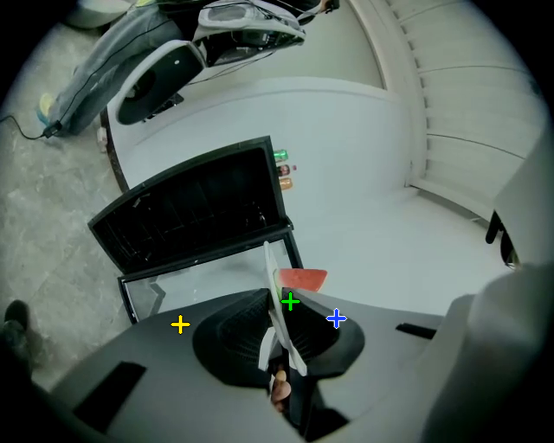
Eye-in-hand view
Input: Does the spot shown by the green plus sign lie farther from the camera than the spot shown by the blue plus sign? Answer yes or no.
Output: Yes
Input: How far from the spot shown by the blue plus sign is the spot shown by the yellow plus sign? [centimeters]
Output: ~5.9 centimeters
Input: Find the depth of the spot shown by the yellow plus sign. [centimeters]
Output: ~3.3 centimeters
